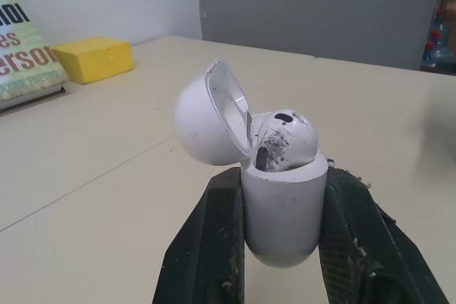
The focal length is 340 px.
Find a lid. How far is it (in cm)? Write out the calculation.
Location: (212, 115)
Edges: (195, 79), (230, 164)
Apparent span = √((230 − 195)² + (164 − 79)²) = 92 px
Real span ≈ 2.0 cm
Depth = focal length × real span / apparent span = 340 × 2.0 / 92 = 7.4 cm
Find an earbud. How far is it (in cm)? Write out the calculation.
Location: (288, 139)
Edges: (286, 109), (286, 170)
Apparent span = 170 − 109 = 61 px
Real span ≈ 1.4 cm
Depth = focal length × real span / apparent span = 340 × 1.4 / 61 = 7.8 cm
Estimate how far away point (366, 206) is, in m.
0.071
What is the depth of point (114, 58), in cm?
57.3
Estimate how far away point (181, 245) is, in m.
0.065
